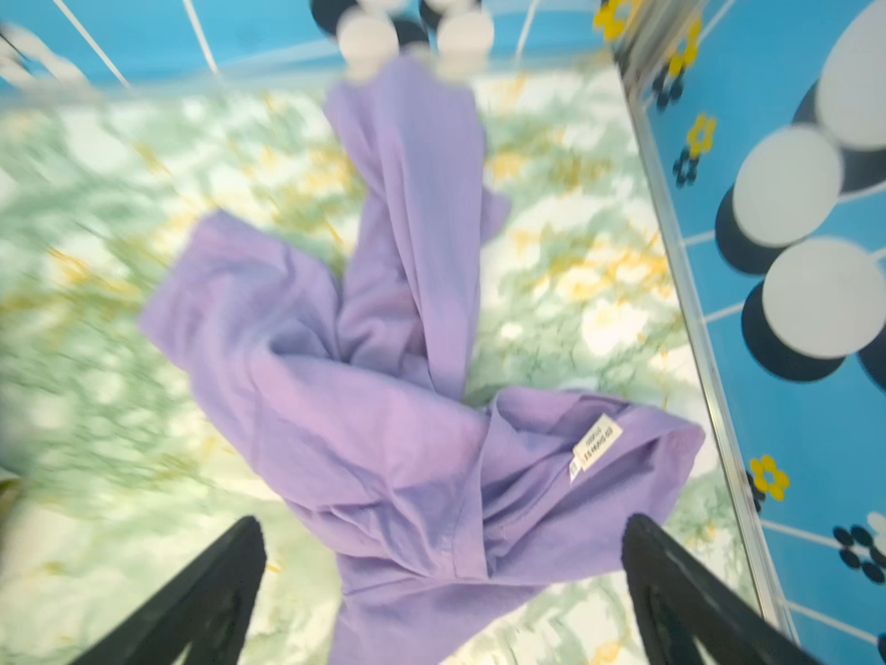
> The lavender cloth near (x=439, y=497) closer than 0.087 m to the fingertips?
no
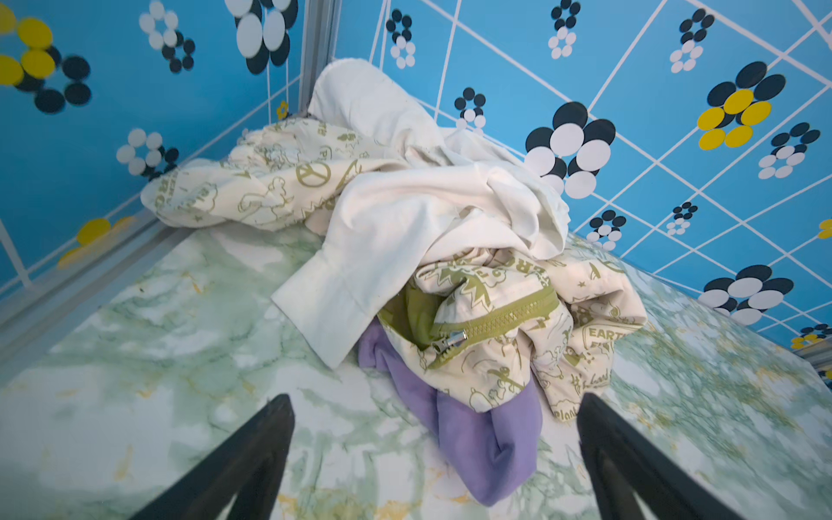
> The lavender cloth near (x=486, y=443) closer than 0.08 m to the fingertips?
no
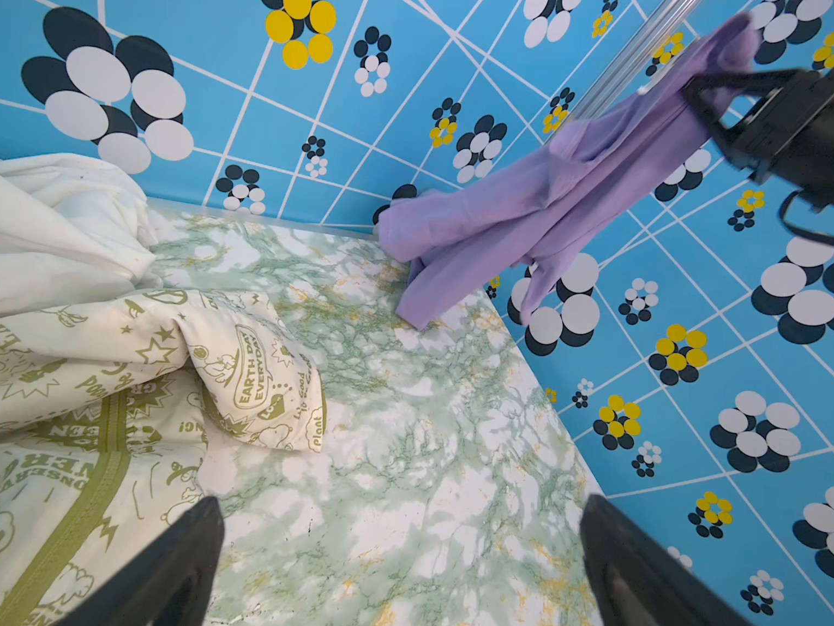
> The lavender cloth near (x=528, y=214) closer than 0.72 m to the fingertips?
yes
